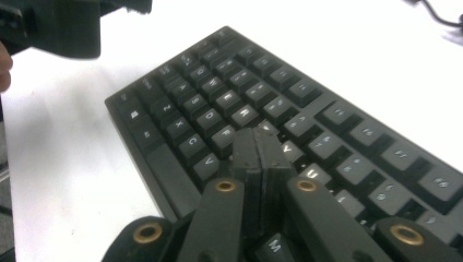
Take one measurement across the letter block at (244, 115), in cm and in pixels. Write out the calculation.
Actual span ≈ 1.3 cm
Opposite edges: (236, 122), (252, 109)
Span in pixels = √((252 - 236)² + (122 - 109)²) = 21 px
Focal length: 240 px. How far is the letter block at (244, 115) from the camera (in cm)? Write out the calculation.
Depth = focal length × actual span / span in pixels = 240 × 1.3 / 21 = 14.9 cm
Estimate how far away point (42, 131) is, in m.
0.205
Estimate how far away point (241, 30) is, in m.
0.243
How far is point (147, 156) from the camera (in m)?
0.150
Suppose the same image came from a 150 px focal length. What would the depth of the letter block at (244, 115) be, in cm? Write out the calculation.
Depth = focal length × actual span / span in pixels = 150 × 1.3 / 21 = 9.3 cm
